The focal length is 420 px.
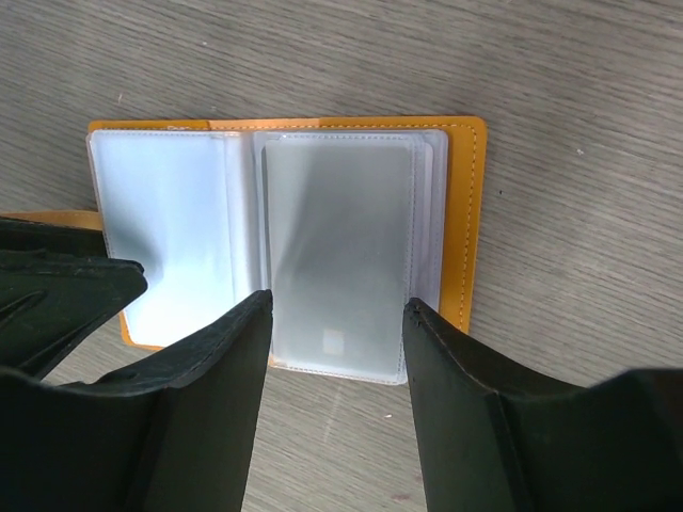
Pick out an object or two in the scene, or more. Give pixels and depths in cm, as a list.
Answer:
- grey bench (587, 107): 13.1 cm
- opened card holder (283, 245): 15.9 cm

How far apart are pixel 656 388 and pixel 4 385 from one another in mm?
57

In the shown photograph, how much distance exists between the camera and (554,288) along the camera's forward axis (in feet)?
0.49

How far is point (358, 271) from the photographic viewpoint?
0.15 metres

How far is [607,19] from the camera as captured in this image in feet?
0.41

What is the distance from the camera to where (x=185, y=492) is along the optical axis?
7.5cm

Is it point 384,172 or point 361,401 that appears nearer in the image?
point 384,172

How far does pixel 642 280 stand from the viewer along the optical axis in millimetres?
141

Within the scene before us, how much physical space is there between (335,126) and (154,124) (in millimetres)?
76

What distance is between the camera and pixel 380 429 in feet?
0.60

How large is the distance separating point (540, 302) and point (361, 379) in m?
0.08

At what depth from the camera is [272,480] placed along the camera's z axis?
0.674 ft

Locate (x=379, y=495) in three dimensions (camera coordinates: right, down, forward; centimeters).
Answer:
(1.7, 11.1, 19.2)

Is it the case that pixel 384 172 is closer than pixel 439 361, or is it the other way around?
pixel 439 361

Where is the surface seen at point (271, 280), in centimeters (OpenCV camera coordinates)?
(-2.8, 1.0, 16.4)

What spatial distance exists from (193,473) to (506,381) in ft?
0.19

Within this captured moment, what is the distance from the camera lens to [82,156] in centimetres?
18.2

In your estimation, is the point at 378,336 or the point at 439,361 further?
the point at 378,336
